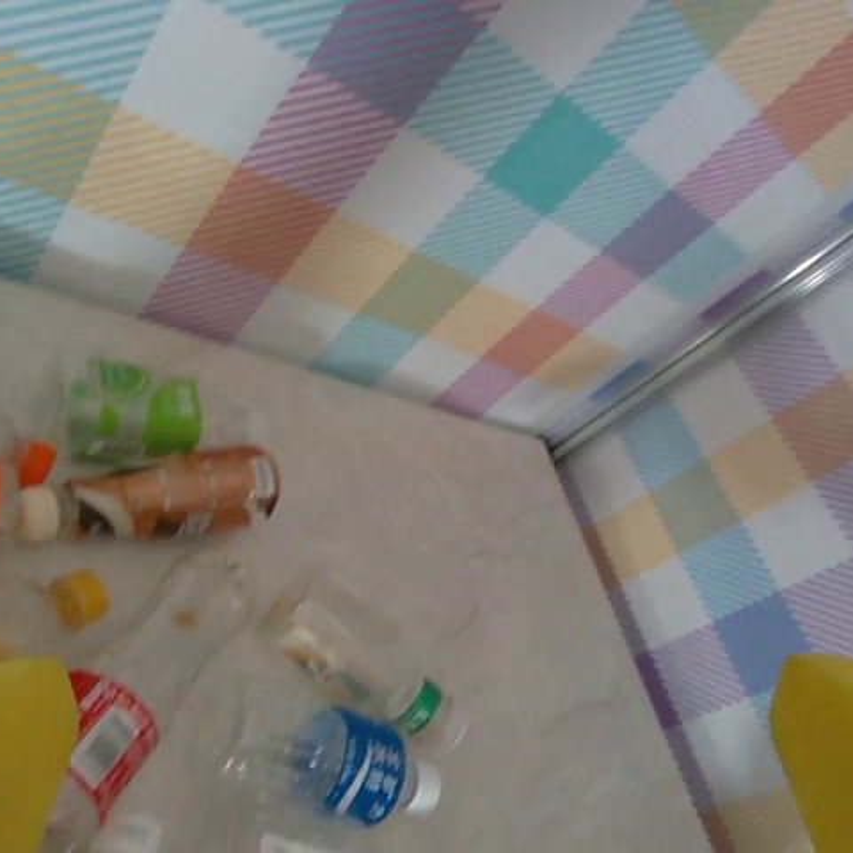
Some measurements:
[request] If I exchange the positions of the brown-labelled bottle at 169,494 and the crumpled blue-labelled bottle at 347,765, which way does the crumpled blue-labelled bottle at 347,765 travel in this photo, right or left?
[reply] left
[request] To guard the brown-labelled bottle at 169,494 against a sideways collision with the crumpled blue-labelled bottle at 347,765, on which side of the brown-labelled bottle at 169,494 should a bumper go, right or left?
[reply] right
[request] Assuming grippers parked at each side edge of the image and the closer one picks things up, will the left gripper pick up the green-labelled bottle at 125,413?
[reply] yes
